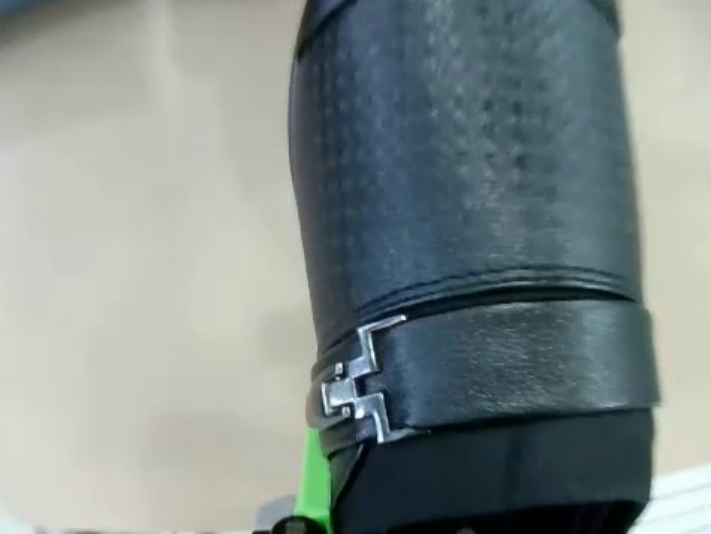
The point at 2,83 — depth, in cm?
30.6 cm.
How much farther away does the point at 172,145 sit than the point at 461,337, in cm?
Something like 21.3 cm.
6.2 cm: is the point at 593,346 farther than that from the camera? Write 1 for yes and 0 for no.
1
Is distance camera to the point at 18,18 smaller than 50 cm? Write 1 for yes and 0 for no.
1
Tell me the distance between the camera and the point at 141,504. In cm, please.
The depth is 35.6 cm.
